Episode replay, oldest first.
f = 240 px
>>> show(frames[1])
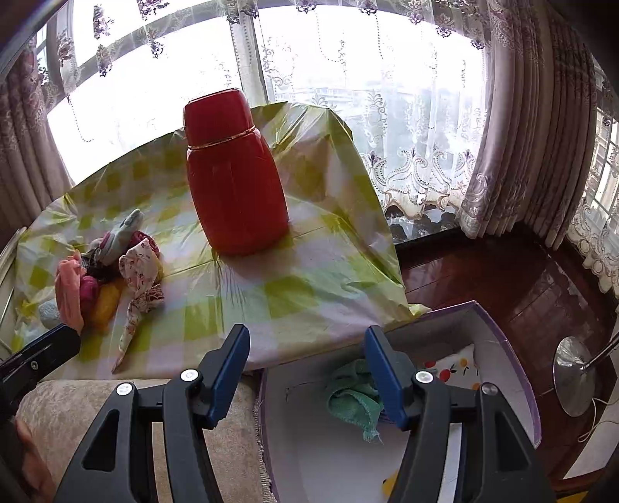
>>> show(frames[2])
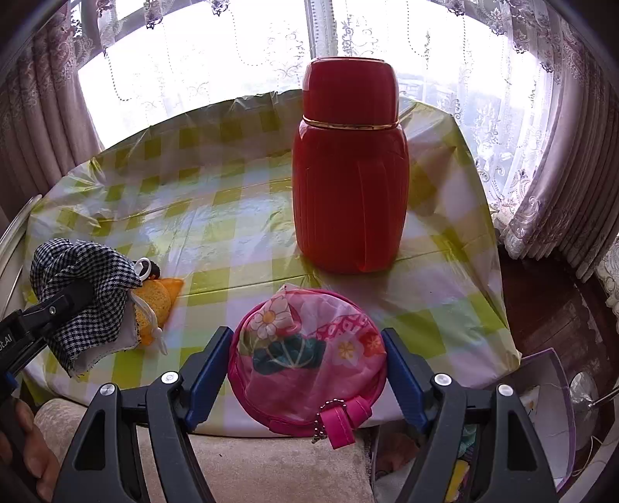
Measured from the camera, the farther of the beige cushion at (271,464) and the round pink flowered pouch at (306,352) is the beige cushion.
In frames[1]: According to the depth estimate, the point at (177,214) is 47.8 centimeters from the camera.
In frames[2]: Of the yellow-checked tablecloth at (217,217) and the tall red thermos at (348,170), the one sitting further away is the yellow-checked tablecloth.
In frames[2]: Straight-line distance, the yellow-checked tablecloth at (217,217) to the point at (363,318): 35.6 centimeters.
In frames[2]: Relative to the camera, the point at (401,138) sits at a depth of 18.5 centimeters.
